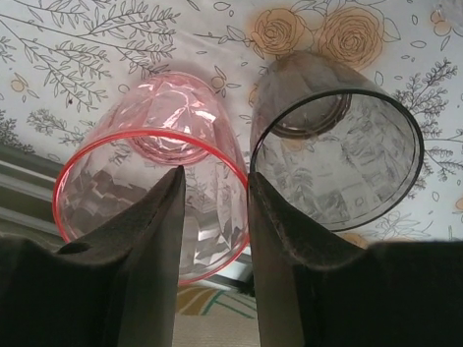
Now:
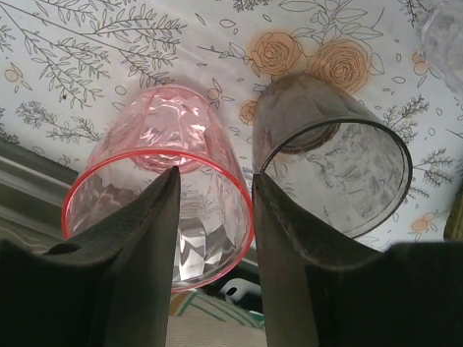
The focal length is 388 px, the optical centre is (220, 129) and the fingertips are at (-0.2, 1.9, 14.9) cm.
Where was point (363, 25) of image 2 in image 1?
out of view
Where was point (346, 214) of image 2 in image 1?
[361, 198]
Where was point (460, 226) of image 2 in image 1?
out of view
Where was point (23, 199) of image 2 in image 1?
[42, 206]
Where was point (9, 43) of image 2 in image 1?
[10, 54]
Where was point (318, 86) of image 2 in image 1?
[312, 62]
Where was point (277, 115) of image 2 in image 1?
[270, 96]
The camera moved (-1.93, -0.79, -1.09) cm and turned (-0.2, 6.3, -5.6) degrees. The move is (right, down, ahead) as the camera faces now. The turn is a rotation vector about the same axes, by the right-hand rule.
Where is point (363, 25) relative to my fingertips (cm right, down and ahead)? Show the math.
In image 1: out of view, so can't triangulate
Estimated depth ~ 22.0 cm
Right of the camera = (x - centre x) * depth / focal length = (363 - 220) * 22.0 / 388 = 8.1 cm
Down from the camera = (y - centre y) * depth / focal length = (25 - 129) * 22.0 / 388 = -5.9 cm
Offset = (right, down, depth) - fingertips = (8.1, -5.9, 22.0) - (-0.2, 1.9, 14.9) = (8.3, -7.8, 7.1) cm
Would the fingertips close on that exact spot? no
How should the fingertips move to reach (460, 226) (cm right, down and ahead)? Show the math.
In image 1: out of view, so can't triangulate
Estimated depth ~ 27.4 cm
Right of the camera ~ 17.2 cm
Down from the camera ~ 7.0 cm
Offset = (right, down, depth) - fingertips = (17.2, 7.0, 27.4) - (-0.2, 1.9, 14.9) = (17.4, 5.1, 12.5) cm
Would the fingertips close on that exact spot? no
